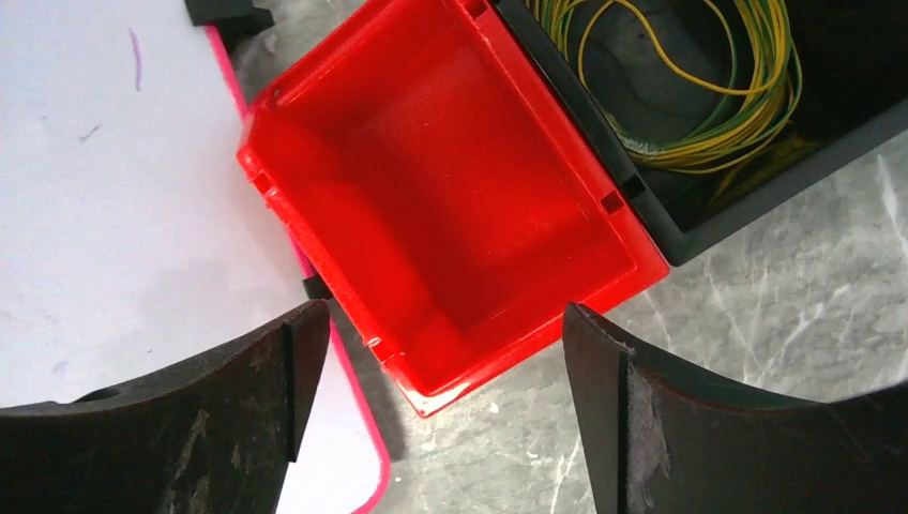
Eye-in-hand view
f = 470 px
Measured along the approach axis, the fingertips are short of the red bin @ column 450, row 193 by 11.3 cm.
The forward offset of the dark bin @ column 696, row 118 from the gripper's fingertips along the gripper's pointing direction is 12.2 cm.
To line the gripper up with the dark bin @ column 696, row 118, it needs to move 12.4 cm right.
